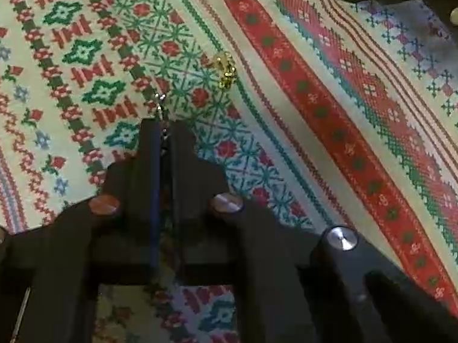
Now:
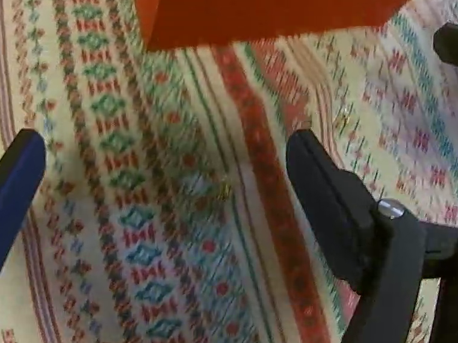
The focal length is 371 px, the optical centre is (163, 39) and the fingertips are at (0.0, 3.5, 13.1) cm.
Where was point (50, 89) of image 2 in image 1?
out of view
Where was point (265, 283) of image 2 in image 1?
[315, 178]
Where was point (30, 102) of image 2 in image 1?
out of view
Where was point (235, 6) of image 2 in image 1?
out of view
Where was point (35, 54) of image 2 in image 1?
out of view
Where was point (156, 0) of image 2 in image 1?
out of view
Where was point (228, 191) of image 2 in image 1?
[229, 72]
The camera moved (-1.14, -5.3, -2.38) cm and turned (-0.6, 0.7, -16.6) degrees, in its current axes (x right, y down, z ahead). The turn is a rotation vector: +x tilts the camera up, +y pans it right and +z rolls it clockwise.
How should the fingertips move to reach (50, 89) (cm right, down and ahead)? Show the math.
In image 1: out of view, so can't triangulate
Estimated depth ≈ 16.5 cm
Right of the camera ≈ -5.2 cm
Down from the camera ≈ 2.3 cm
Offset = (right, down, depth) - fingertips = (-5.2, 2.3, 16.5) - (0.0, 3.5, 13.1) = (-5.2, -1.2, 3.4) cm
Is that point where the fingertips would close? no
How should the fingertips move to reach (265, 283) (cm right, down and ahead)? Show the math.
In image 1: (315, 178)
Lens distortion: too large to triangulate
Estimated depth ≈ 13.9 cm
Right of the camera ≈ 4.7 cm
Down from the camera ≈ 11.2 cm
Offset = (right, down, depth) - fingertips = (4.7, 11.2, 13.9) - (0.0, 3.5, 13.1) = (4.7, 7.7, 0.8) cm
Is that point where the fingertips would close? no
